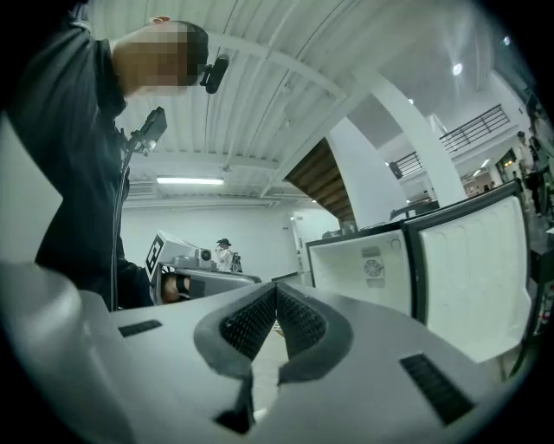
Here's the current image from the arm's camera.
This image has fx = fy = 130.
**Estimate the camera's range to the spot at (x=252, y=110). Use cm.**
141 centimetres.

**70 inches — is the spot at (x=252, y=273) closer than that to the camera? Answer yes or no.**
No.

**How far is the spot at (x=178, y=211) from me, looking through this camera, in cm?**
290 centimetres.

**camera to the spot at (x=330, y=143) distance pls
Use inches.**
64 inches.

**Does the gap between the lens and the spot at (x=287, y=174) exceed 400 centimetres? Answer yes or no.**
No.

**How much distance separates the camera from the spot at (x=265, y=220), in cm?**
392 centimetres.

